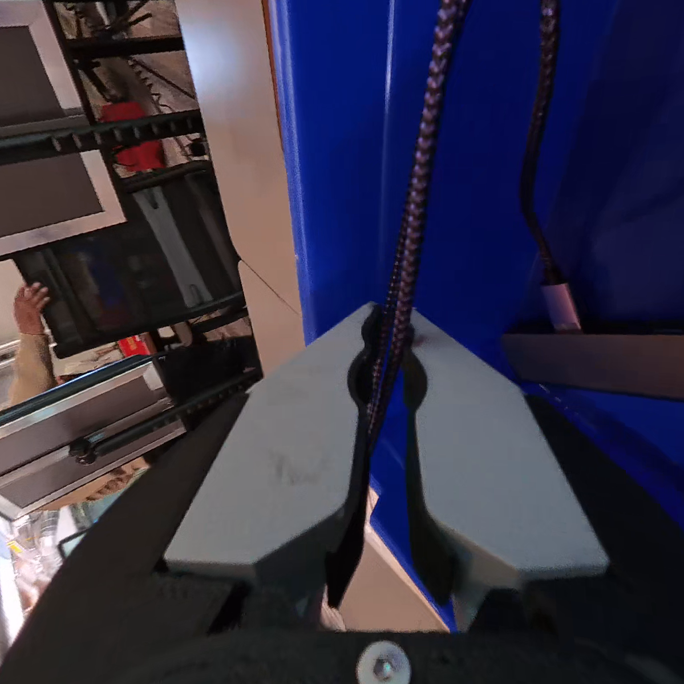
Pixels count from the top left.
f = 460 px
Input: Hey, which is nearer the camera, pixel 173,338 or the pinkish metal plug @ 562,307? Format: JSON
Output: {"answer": "pinkish metal plug @ 562,307"}
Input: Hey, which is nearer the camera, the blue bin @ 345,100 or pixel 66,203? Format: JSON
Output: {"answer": "blue bin @ 345,100"}
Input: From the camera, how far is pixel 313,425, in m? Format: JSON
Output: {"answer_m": 0.088}
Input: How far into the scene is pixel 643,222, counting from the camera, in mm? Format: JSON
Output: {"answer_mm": 140}
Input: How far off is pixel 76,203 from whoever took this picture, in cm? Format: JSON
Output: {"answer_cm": 60.7}
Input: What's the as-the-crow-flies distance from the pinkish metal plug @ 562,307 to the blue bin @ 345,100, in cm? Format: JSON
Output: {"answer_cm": 11.0}
